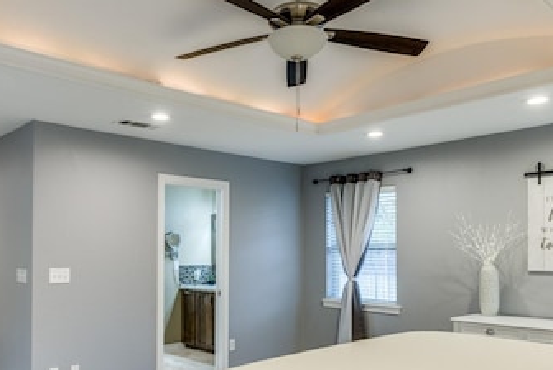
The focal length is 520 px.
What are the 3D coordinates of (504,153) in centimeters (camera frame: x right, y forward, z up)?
(191, 465, 24)

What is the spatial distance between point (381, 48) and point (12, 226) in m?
3.27

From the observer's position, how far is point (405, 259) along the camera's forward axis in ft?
16.9

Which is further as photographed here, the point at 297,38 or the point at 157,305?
the point at 157,305

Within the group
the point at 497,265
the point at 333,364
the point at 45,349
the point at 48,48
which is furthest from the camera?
the point at 497,265

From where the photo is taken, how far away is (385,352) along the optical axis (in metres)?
2.73

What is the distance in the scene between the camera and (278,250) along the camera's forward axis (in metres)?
5.84

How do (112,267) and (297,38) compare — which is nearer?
(297,38)

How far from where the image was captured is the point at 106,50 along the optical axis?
3.23 m

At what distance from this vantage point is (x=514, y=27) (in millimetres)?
3416

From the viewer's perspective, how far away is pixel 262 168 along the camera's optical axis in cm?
578

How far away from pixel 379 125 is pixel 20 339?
3.38 meters

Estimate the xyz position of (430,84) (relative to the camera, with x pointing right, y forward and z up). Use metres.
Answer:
(1.13, 4.10, 0.73)

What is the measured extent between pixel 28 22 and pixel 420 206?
147 inches

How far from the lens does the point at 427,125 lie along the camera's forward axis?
4.40m

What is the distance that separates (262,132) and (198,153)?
2.96 ft

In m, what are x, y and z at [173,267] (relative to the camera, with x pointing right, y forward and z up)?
(-1.42, 6.94, -1.14)

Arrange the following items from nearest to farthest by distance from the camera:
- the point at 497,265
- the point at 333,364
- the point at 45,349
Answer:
the point at 333,364 → the point at 45,349 → the point at 497,265

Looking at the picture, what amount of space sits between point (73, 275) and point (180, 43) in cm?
209

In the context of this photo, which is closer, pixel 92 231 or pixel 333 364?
pixel 333 364

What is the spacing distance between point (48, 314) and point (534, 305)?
389 cm

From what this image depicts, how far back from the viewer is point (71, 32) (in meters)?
3.01

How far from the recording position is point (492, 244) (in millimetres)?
4626
